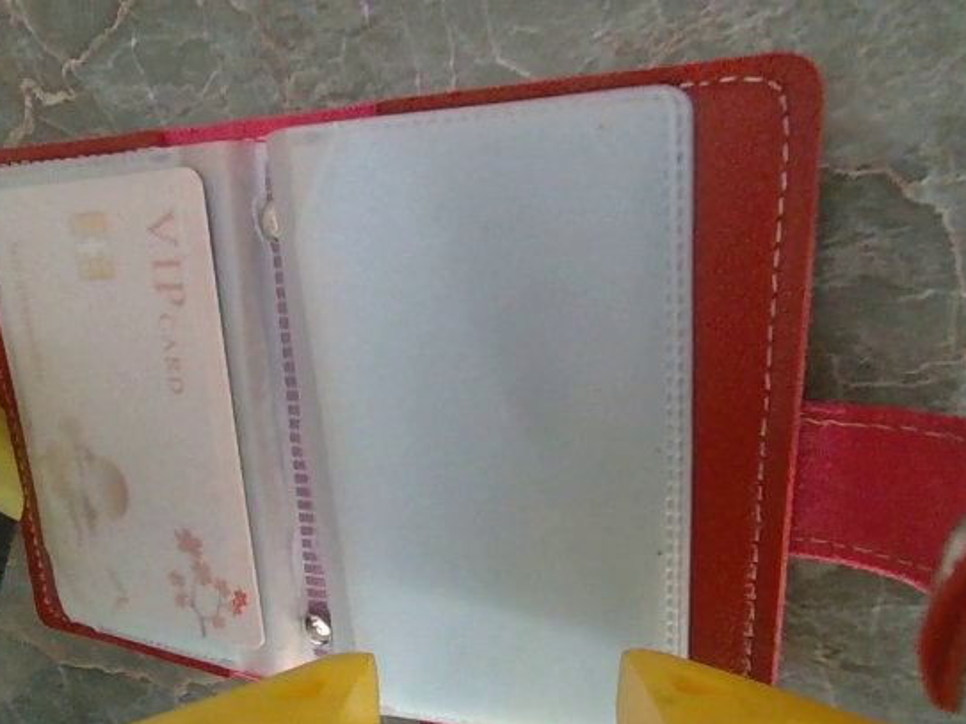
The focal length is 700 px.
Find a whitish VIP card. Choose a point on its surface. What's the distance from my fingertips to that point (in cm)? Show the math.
Where the fingertips would meet: at (497, 682), depth ≈ 9.3 cm
Whitish VIP card: at (102, 267), depth ≈ 12.2 cm
Forward = object depth − fingertip depth = 12.2 − 9.3 = 2.9 cm
Right of the fingertips ≈ -7.0 cm
Down from the fingertips ≈ -6.2 cm
Total distance = √(forward² + right² + down²) = √(2.9² + (-7.0)² + (-6.2)²) = 9.8 cm
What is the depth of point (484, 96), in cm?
9.5
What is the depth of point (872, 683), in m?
0.096
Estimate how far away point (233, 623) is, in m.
0.131
